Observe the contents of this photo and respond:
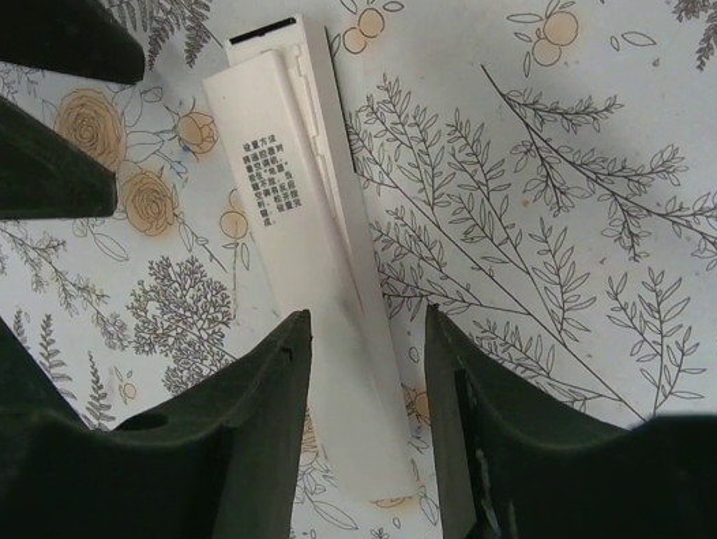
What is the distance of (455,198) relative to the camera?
17.9cm

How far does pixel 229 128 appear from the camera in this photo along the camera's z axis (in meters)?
0.170

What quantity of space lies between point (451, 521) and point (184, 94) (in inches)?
7.09

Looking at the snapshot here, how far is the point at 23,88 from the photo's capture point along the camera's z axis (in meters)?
0.238

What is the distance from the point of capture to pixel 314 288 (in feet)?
0.570

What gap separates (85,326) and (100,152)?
8.3 centimetres

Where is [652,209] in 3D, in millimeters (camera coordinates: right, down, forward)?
(89, -18, 158)

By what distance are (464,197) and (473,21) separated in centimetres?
5.5

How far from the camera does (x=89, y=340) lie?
256mm

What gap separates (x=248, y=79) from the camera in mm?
165

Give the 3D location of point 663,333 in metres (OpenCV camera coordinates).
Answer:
(0.095, 0.020, 0.164)

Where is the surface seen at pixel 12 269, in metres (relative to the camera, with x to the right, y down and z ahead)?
(-0.170, 0.000, 0.265)

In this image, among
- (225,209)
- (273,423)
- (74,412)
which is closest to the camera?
(273,423)

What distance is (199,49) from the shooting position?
0.663 ft

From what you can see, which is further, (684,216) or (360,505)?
(360,505)

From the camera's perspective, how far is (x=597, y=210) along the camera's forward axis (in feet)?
0.536

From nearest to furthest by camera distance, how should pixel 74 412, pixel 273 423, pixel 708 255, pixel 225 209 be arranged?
1. pixel 273 423
2. pixel 708 255
3. pixel 225 209
4. pixel 74 412

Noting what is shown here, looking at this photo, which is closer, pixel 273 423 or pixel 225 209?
pixel 273 423

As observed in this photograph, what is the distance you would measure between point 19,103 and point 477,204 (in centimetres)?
21.0

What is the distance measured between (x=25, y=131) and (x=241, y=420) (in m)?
0.086

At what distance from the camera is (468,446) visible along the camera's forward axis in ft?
0.267

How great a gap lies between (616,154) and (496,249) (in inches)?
1.83

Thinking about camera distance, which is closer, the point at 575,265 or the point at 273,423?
the point at 273,423
